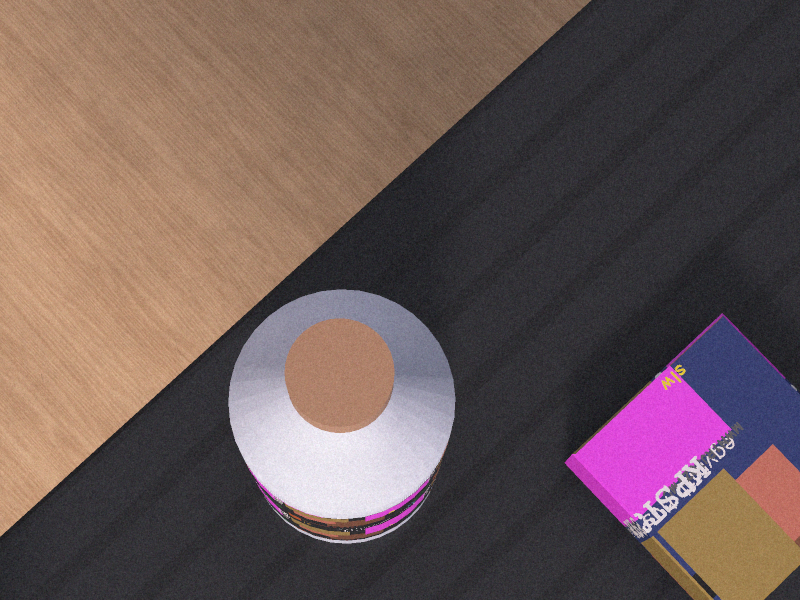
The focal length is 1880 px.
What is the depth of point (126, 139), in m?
1.662
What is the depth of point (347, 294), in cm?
56.7
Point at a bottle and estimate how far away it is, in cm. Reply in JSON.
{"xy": [342, 413], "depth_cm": 51.1}
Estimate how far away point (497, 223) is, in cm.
69.8
